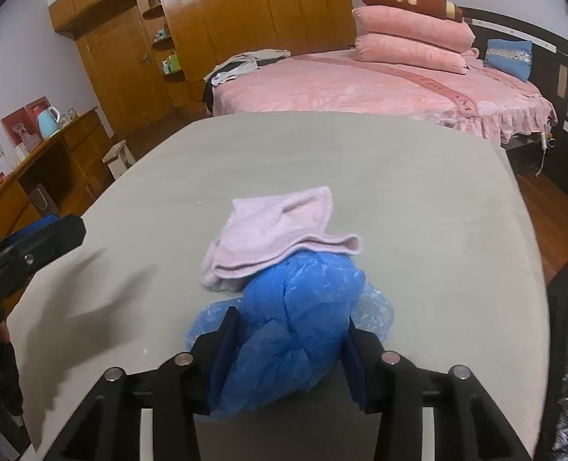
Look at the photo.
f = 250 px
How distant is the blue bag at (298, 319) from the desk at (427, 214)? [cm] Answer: 14.6 cm
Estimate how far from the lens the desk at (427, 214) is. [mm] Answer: 174 mm
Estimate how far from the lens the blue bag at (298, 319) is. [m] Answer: 0.089 m
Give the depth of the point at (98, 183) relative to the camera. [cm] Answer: 153.1 cm
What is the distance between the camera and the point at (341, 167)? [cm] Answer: 24.0 cm
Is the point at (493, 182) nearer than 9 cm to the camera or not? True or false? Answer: false
